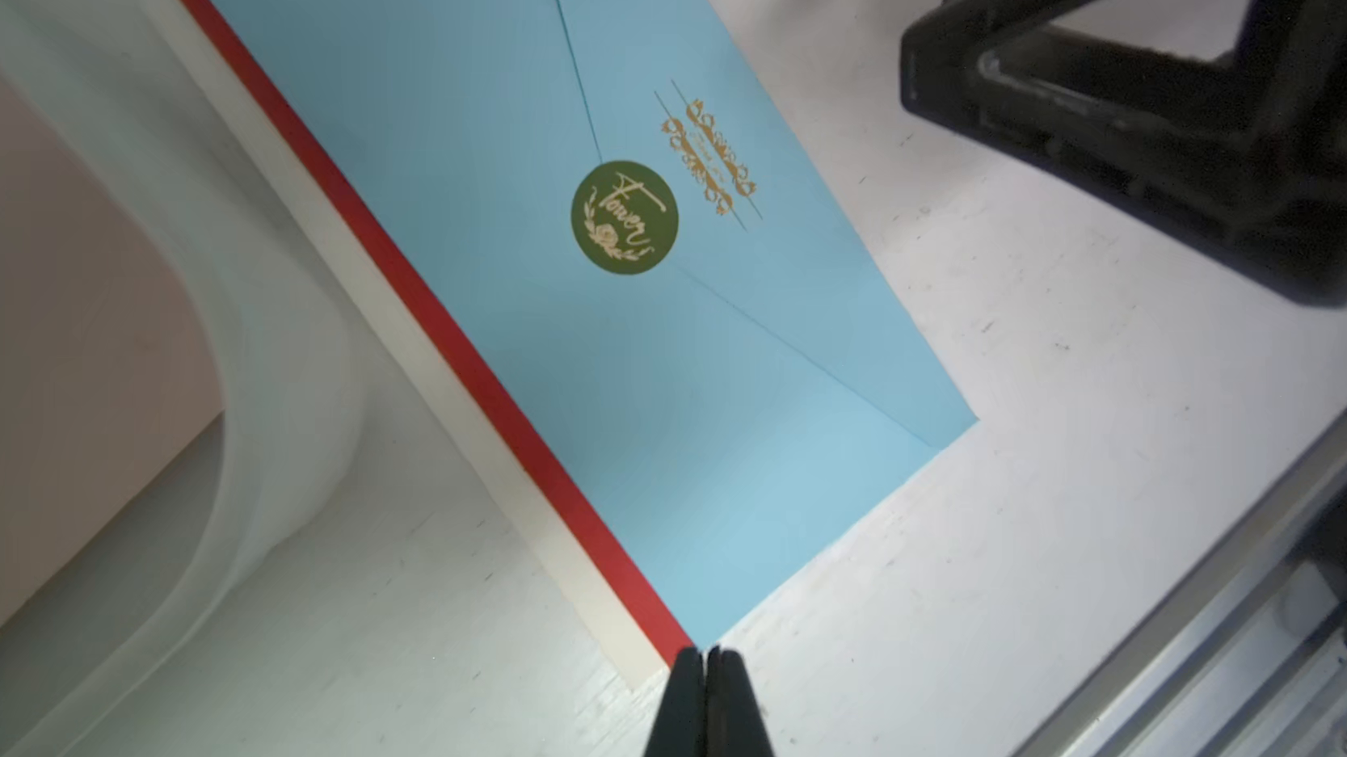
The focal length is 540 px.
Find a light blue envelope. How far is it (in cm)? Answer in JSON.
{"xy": [731, 387], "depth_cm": 16.7}
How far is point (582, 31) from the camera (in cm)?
15.6
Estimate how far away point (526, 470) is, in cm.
16.0
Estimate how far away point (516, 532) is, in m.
0.160
